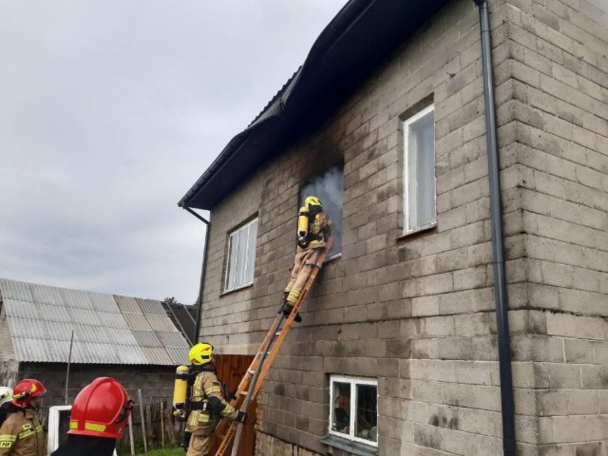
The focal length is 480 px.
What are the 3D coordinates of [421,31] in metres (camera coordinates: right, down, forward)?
(1.18, -1.98, 4.83)

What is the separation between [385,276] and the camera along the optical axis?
4625mm

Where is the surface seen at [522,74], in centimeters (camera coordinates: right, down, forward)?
(168, -118, 371)

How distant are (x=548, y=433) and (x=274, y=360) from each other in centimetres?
407

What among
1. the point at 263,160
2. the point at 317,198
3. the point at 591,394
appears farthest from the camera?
the point at 263,160

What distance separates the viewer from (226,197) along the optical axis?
10188 millimetres

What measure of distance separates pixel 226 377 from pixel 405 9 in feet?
20.5

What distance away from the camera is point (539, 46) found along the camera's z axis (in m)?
3.89

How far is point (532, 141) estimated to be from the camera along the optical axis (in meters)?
3.57

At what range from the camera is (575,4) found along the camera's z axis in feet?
14.0

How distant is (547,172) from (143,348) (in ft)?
43.3

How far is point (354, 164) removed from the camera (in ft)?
18.2

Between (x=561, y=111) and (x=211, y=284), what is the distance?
7721mm

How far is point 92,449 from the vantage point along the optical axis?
6.72ft

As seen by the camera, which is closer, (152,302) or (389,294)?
(389,294)

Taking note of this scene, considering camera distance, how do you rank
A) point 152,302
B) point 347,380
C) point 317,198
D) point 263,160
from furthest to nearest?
point 152,302, point 263,160, point 317,198, point 347,380

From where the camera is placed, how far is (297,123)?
22.9 feet

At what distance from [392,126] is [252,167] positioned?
13.8 ft

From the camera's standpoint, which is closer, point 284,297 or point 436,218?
point 436,218

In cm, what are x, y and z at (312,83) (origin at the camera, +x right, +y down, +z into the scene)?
(11, -178, 591)

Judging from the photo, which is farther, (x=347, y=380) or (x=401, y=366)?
(x=347, y=380)

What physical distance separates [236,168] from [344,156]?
352 centimetres

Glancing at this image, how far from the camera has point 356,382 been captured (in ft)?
16.1
